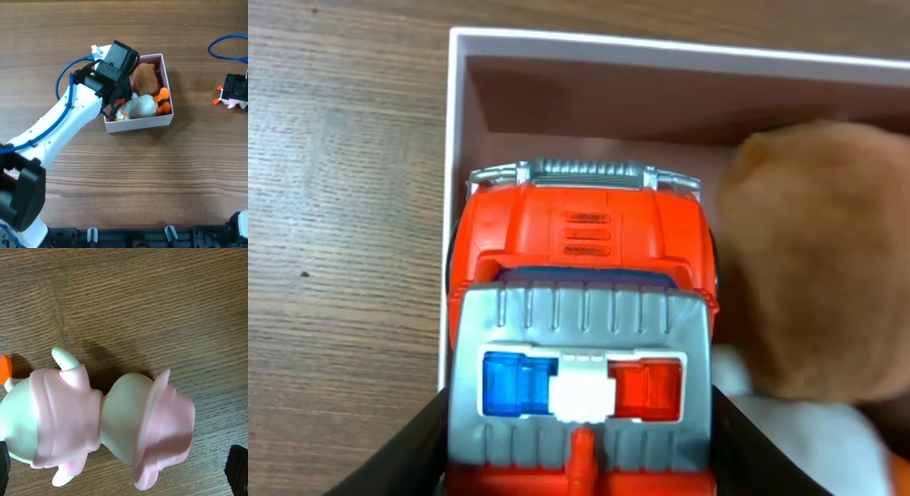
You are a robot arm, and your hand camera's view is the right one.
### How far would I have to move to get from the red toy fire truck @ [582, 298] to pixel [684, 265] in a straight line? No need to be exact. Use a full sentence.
Measured in 3D, the distance from the red toy fire truck @ [582, 298] to pixel [684, 265] is 2 cm.

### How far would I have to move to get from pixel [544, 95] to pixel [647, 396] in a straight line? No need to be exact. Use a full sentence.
Measured in 3D, the distance from pixel [544, 95] to pixel [647, 396] is 11 cm.

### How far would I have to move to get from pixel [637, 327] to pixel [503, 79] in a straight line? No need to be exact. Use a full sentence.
Measured in 3D, the distance from pixel [637, 327] to pixel [503, 79] is 10 cm.

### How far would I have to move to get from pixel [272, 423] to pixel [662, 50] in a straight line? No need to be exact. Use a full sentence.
Measured in 3D, the distance from pixel [272, 423] to pixel [662, 50] is 22 cm.

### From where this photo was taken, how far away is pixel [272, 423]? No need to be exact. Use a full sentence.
Measured from the camera, pixel [272, 423] is 19 cm away.

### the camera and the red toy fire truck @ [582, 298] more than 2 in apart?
Yes.

